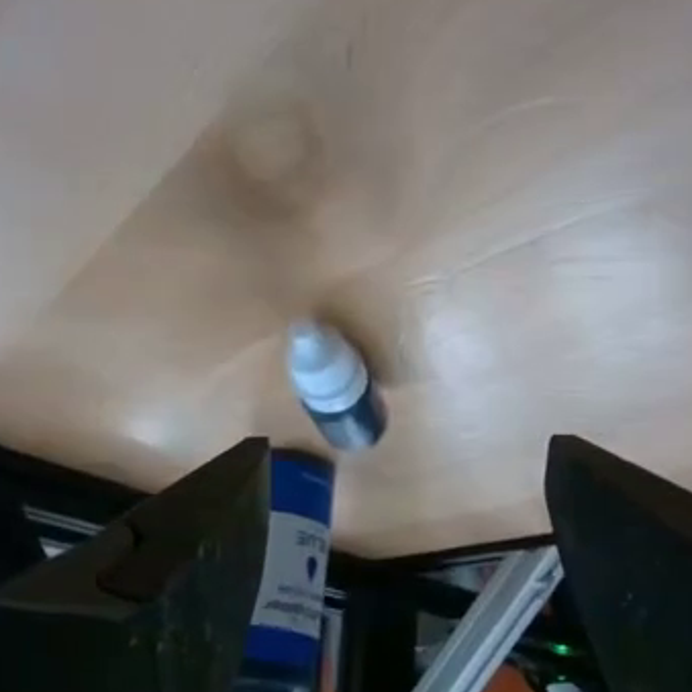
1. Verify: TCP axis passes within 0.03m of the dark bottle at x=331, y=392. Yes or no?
Yes
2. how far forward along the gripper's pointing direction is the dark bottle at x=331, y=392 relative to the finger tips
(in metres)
0.046m
